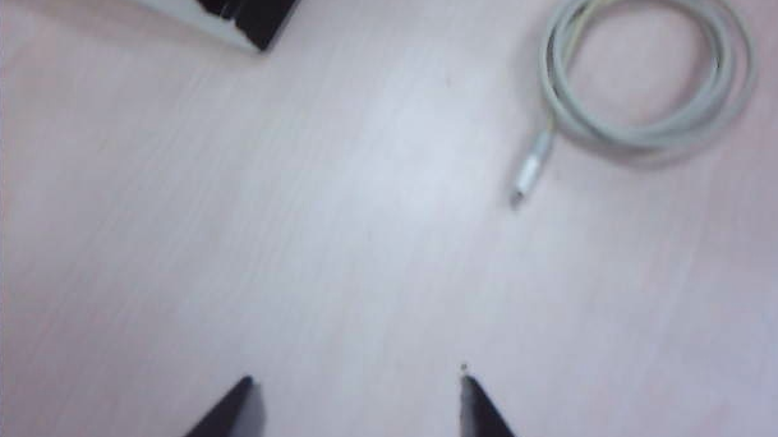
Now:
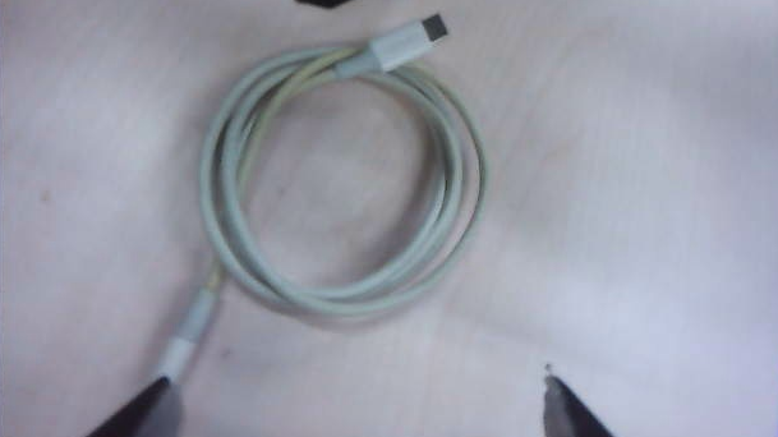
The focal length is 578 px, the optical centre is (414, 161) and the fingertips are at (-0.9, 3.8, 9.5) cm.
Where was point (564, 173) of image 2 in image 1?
out of view
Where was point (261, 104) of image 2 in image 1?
[575, 16]
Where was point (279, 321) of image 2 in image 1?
[593, 160]
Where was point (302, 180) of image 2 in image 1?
[603, 69]
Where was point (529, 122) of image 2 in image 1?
out of view
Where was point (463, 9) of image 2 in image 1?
out of view
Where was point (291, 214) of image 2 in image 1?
[597, 90]
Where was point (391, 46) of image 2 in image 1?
out of view
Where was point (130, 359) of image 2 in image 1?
[498, 177]
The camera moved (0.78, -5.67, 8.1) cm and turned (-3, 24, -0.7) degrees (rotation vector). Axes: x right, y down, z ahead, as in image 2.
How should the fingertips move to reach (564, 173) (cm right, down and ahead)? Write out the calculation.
Same point in image 1: out of view, so can't triangulate
Depth by eye ≈ 19.1 cm
Right of the camera = (x - centre x) * depth / focal length = (564 - 414) * 19.1 / 578 = 5.0 cm
Down from the camera = (y - centre y) * depth / focal length = (173 - 161) * 19.1 / 578 = 0.4 cm
Offset = (right, down, depth) - fingertips = (5.0, 0.4, 19.1) - (-0.9, 3.8, 9.5) = (5.9, -3.4, 9.6) cm
Is that point where the fingertips would close? no
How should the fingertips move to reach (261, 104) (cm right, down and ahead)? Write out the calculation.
Same point in image 1: (575, 16)
Lens distortion: small
Without the rotation = (575, 16) rotated by (3, -24, 0.7) degrees = (331, -12)
Disparity in y = -12 - 104 = -116 px
Pixels from centre = -12 - 161 = -173 px
Depth = (focal length * move down - pixels from centre * move ahead) / disparity = (578 * (-5.67) - (-173) * 8.1) / (-116) = (-3277.26 - (-1401.3)) / (-116) = -1875.96 / (-116) = 16.2 cm
Right of the camera = (x - centre x) * depth / focal length = (261 - 414) * 16.2 / 578 = -4.3 cm
Down from the camera = (y - centre y) * depth / focal length = (104 - 161) * 16.2 / 578 = -1.6 cm
Offset = (right, down, depth) - fingertips = (-4.3, -1.6, 16.2) - (-0.9, 3.8, 9.5) = (-3.4, -5.4, 6.7) cm
Is that point where the fingertips would close? no
